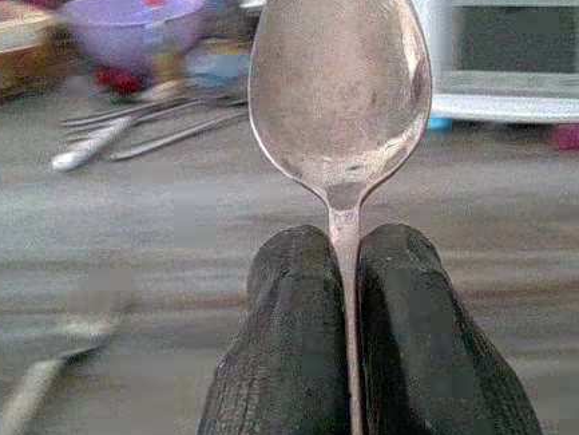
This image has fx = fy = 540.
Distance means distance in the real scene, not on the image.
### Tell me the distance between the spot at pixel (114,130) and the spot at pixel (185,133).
56 mm

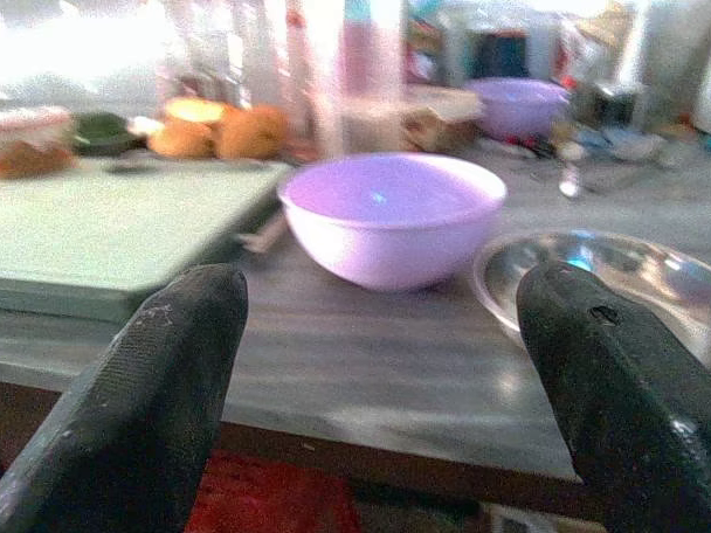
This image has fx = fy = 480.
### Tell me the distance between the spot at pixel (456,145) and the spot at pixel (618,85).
266 mm

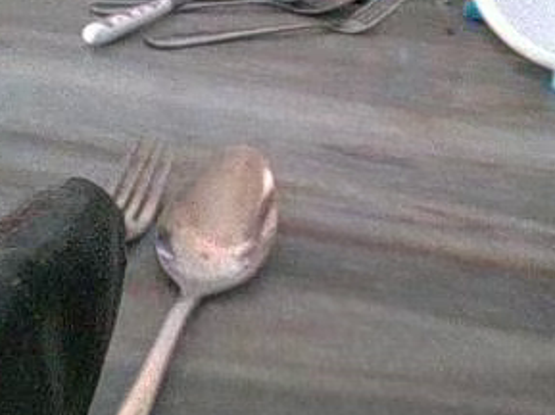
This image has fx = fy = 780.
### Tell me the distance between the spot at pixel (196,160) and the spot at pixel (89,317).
246 mm

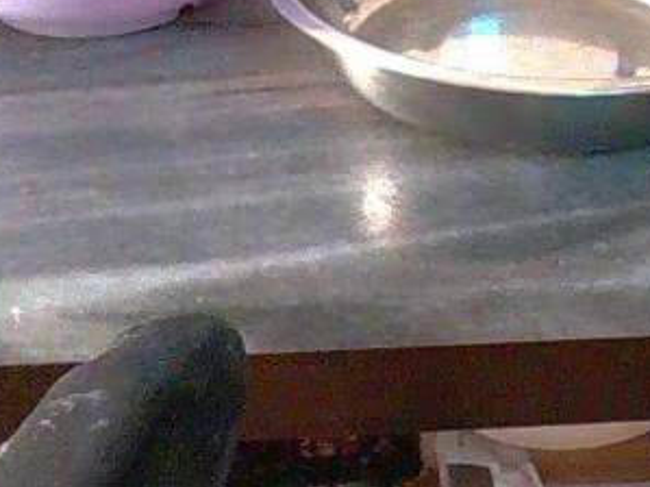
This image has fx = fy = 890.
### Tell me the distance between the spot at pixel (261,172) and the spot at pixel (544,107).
69 mm

